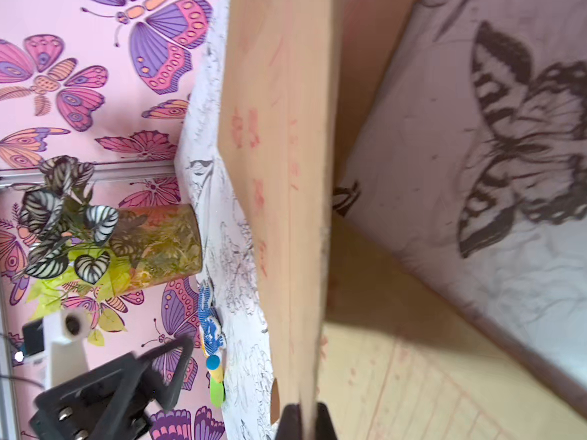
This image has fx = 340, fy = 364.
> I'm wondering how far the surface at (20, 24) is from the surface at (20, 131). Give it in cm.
Around 27.1 cm.
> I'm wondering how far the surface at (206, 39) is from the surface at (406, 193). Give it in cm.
Around 38.4 cm.
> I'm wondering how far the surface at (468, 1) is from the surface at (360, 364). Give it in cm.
Around 21.0 cm.
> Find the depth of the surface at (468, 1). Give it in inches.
Around 5.5 in.
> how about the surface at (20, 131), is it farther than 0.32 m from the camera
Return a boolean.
True
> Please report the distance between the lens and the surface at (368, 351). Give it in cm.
Around 23.1 cm.
